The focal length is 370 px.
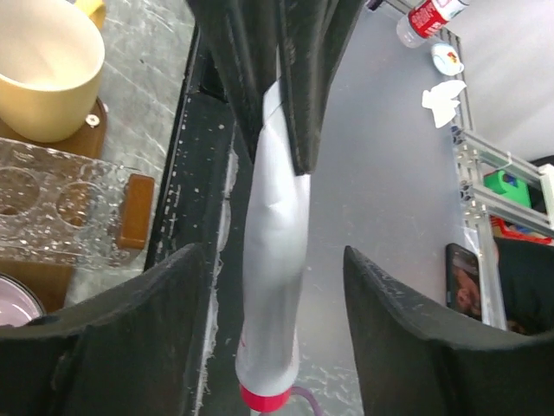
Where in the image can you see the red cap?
(267, 399)

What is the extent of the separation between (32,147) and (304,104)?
25.8 centimetres

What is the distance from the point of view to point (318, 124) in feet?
0.340

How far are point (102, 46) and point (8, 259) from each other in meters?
0.178

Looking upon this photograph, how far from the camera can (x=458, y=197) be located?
668 mm

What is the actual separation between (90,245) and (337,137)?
38.4 cm

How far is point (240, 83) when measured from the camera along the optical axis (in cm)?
9.7

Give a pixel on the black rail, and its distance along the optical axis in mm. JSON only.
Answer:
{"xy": [190, 173], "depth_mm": 424}

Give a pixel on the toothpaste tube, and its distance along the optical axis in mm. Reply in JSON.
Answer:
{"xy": [273, 217], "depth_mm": 107}

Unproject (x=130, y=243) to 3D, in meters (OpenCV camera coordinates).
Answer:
(-0.108, 0.027, 0.279)

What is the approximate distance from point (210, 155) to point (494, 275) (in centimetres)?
53.3

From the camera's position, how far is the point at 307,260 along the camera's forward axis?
0.461 m

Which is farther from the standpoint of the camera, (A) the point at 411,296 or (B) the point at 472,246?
(B) the point at 472,246

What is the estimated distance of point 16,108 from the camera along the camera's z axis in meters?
0.272

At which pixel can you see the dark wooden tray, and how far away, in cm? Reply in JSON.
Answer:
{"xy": [93, 139], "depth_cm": 35.7}

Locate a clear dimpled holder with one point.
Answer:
(35,234)

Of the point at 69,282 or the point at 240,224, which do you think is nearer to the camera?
the point at 69,282

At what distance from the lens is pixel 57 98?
0.856ft

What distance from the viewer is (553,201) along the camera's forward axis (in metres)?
0.766

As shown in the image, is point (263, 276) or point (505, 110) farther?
point (505, 110)

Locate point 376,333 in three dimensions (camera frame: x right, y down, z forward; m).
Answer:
(0.026, 0.032, 0.096)

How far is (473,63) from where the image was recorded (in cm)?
109.5
